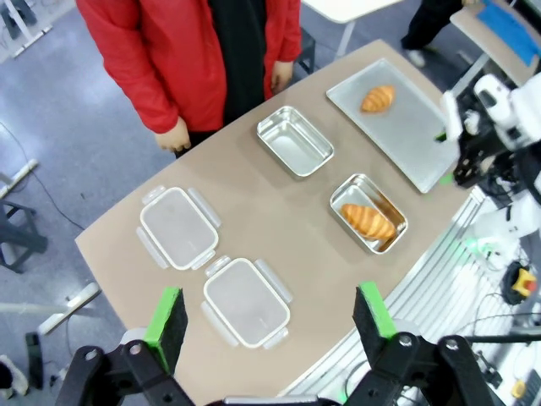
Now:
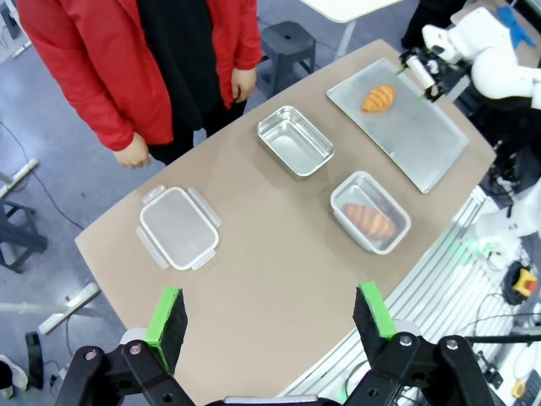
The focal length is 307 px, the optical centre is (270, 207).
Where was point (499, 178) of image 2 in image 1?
[498, 178]
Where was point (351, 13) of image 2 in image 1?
[351, 14]
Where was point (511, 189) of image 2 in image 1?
[511, 189]
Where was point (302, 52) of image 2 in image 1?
[301, 53]
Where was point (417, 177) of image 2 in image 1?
[416, 177]
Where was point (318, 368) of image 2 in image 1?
[317, 368]
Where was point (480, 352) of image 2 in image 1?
[479, 351]
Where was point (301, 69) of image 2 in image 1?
[301, 70]
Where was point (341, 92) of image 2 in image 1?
[340, 92]
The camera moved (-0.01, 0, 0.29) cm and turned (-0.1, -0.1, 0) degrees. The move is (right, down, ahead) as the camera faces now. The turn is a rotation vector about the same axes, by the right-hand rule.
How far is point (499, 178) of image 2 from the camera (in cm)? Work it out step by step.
In image 1: (498, 178)
Lens distortion: too large to triangulate
Estimated depth ≈ 181.7 cm
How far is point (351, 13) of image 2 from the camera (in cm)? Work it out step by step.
In image 1: (351, 14)
Lens distortion: too large to triangulate
Estimated depth ≈ 100.9 cm
